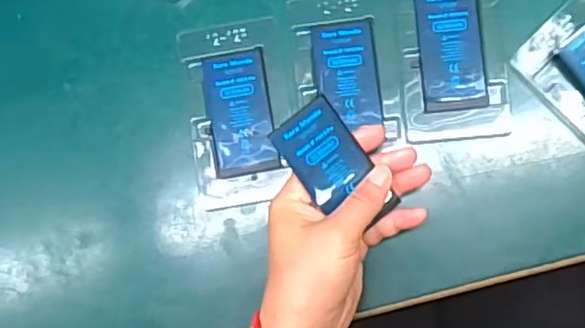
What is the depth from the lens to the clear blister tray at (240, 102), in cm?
42.4
